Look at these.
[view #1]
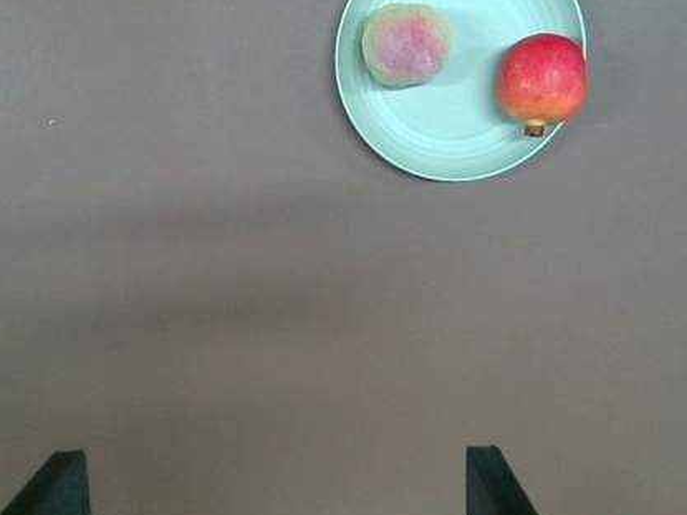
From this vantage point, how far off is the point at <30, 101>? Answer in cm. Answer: About 61.1 centimeters.
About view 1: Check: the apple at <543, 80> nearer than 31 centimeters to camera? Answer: No.
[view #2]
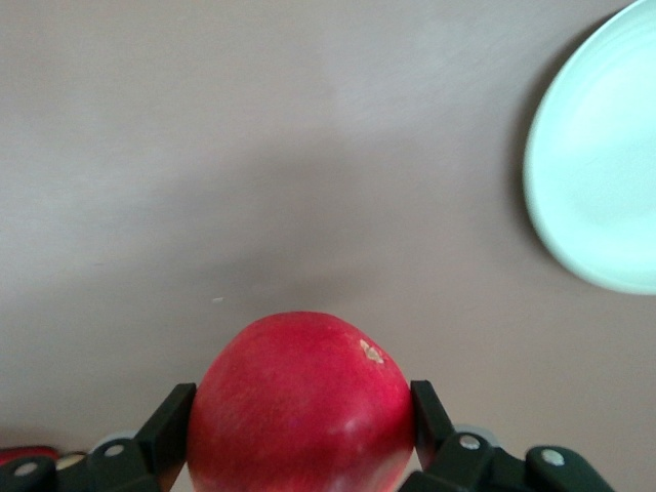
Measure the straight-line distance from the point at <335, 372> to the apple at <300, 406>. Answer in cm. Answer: About 1.5 centimeters.
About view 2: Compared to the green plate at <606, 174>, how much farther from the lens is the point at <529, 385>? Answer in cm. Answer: About 7.0 centimeters.
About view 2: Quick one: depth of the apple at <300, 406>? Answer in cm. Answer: About 11.7 centimeters.
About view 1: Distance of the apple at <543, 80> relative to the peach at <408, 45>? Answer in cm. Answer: About 11.7 centimeters.
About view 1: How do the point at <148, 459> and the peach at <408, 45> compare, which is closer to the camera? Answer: The peach at <408, 45>.
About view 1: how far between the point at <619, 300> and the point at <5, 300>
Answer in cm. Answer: About 63.3 centimeters.
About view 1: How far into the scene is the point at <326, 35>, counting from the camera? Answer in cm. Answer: About 59.2 centimeters.
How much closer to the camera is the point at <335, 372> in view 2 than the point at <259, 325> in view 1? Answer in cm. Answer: 54.2 centimeters.
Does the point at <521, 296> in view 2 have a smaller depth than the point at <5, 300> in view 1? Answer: Yes.
